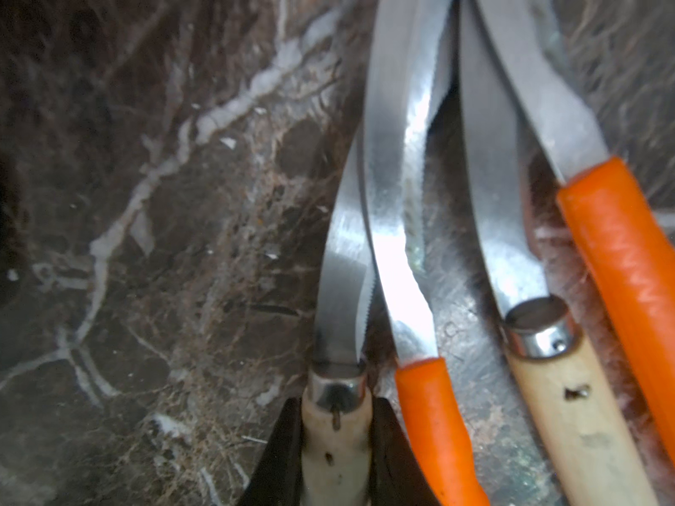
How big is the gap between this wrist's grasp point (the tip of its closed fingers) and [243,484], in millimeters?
62

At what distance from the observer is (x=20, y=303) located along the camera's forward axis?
4.08 inches

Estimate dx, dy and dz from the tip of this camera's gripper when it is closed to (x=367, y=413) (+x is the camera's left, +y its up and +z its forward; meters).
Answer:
(-0.009, 0.009, -0.018)

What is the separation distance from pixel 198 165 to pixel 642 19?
11.9 centimetres

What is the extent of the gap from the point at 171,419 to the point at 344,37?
0.139m

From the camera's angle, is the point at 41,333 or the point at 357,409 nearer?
the point at 357,409

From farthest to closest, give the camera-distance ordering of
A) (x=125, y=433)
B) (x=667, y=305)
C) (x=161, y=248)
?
1. (x=125, y=433)
2. (x=161, y=248)
3. (x=667, y=305)

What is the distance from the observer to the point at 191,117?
0.267 feet

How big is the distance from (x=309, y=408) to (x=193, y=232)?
62 millimetres

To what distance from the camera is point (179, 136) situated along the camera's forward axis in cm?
8.3

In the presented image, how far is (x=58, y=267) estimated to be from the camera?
0.098 metres

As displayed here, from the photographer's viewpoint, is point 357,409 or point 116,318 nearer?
point 357,409

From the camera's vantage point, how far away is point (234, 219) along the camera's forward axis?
0.089 meters

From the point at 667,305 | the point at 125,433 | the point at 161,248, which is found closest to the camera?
the point at 667,305

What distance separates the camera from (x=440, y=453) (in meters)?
0.083

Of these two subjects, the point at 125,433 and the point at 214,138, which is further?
the point at 125,433

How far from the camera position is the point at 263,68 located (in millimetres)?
77

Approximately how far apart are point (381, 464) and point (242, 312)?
60 millimetres

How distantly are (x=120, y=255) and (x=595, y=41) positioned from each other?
0.147 meters

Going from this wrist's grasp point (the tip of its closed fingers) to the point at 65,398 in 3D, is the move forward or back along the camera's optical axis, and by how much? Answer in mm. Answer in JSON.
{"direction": "forward", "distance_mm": 19}

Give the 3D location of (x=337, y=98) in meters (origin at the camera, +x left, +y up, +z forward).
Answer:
(0.000, 0.040, 0.077)

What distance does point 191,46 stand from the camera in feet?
0.251

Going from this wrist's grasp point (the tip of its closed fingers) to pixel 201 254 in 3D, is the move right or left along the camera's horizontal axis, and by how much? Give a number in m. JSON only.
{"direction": "left", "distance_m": 0.044}

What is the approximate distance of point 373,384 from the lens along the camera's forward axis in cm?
10.1

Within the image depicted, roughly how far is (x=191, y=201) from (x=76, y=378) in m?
0.088

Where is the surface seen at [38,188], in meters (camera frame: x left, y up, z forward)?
(0.097, 0.020, 0.091)

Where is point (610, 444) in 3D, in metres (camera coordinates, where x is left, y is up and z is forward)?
(-0.074, -0.049, 0.077)
